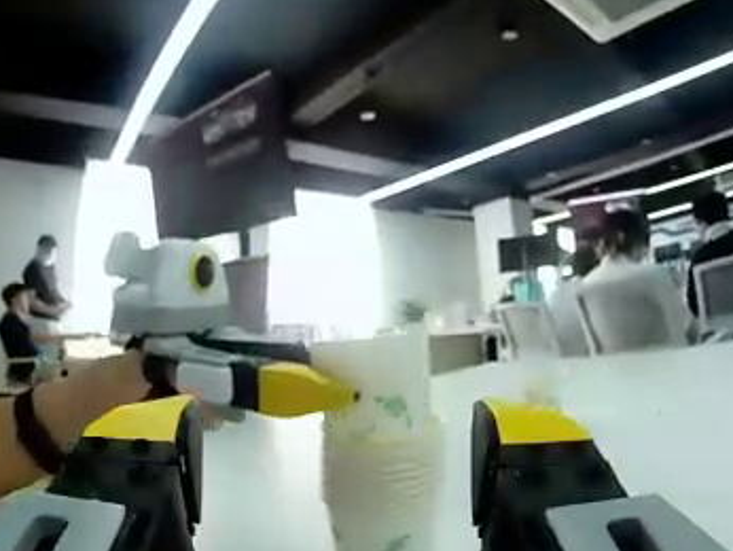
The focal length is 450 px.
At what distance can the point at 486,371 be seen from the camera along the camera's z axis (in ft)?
4.28

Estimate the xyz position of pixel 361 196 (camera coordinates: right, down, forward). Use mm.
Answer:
(-74, -1186, 6638)

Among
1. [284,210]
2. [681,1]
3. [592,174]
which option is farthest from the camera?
[592,174]

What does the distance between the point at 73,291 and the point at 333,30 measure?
3816 millimetres

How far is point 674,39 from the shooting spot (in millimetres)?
3048

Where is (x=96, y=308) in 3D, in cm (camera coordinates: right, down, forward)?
(-294.2, 46.4, 431.3)

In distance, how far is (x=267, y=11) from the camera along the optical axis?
9.270 ft

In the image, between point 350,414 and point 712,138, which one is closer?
point 350,414

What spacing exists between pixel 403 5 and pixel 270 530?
3.38 meters

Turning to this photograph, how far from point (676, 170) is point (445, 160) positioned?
3770 mm

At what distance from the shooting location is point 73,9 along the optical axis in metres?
2.28

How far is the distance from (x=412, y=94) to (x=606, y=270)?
3.15 metres

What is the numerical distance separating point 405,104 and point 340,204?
2345 millimetres

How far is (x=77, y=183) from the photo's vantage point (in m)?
4.39

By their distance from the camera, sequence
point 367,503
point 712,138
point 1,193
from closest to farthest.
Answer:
1. point 367,503
2. point 1,193
3. point 712,138

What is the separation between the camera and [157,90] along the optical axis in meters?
2.97

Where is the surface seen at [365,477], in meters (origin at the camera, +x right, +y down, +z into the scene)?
(0.001, 0.109, 0.224)

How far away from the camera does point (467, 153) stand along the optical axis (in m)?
5.67

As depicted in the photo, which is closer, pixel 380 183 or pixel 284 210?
pixel 284 210

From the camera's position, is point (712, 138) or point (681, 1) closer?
point (681, 1)

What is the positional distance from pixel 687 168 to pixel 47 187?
875.8 cm

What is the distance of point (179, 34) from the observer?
2.34 meters

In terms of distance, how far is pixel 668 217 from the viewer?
579.9cm
